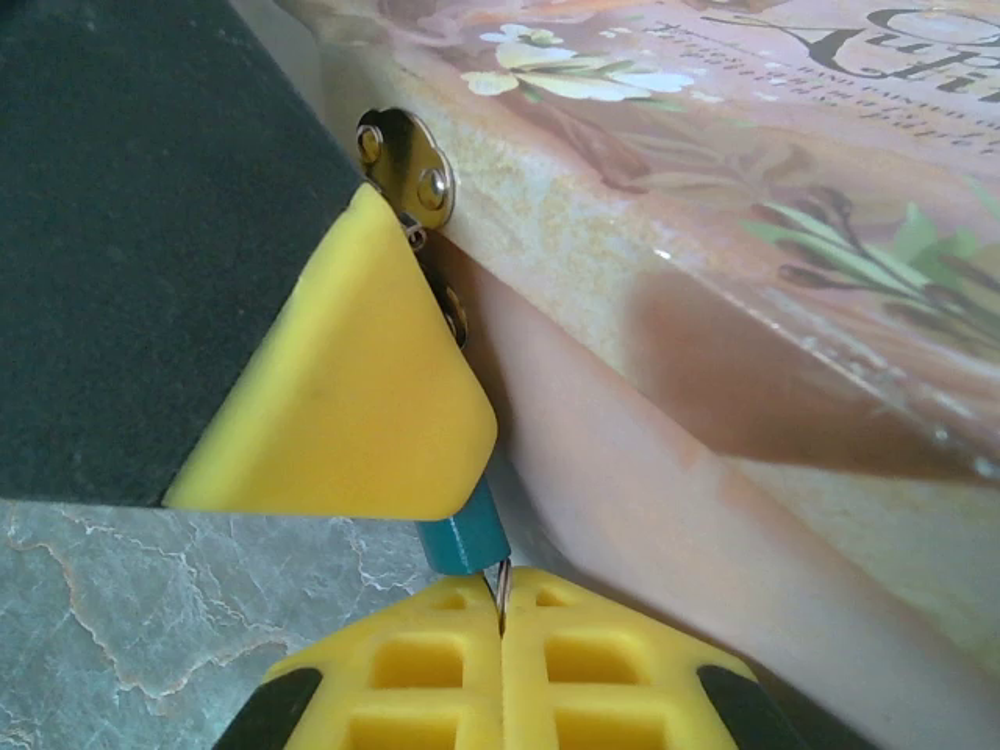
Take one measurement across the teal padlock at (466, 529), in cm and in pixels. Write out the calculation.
True size ≈ 1.2 cm
Edge pixels: (422, 544), (499, 519)
Apparent size = sqrt((499 - 422)^2 + (544 - 519)^2) = 81 px
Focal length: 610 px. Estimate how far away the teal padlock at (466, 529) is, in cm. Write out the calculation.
Depth = focal length * true size / apparent size = 610 * 1.2 / 81 = 9.0 cm
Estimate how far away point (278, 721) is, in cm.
5.6
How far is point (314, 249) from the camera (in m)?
0.06
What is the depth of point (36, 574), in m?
0.23
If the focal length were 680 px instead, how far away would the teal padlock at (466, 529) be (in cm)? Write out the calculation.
Depth = focal length * true size / apparent size = 680 * 1.2 / 81 = 10.1 cm
